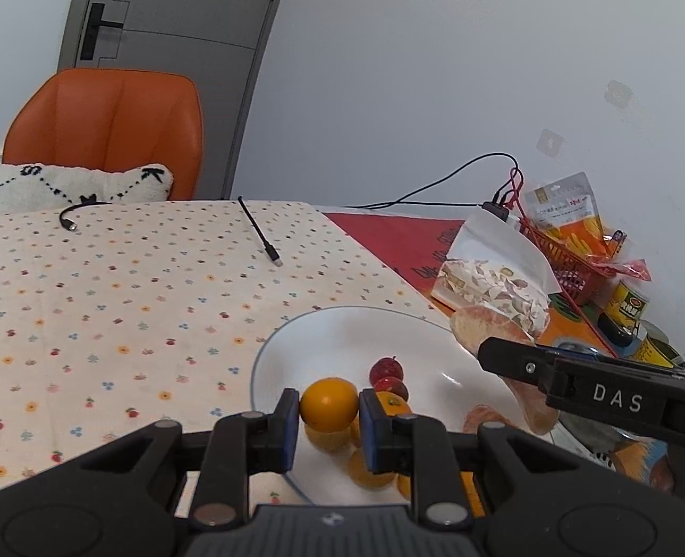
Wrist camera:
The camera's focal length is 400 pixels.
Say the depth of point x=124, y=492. 5.6 cm
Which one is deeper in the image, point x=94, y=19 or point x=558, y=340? point x=94, y=19
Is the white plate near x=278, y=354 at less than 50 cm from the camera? yes
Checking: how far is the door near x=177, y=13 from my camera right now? 121.3 cm
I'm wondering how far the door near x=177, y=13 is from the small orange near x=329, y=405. 167.1 cm
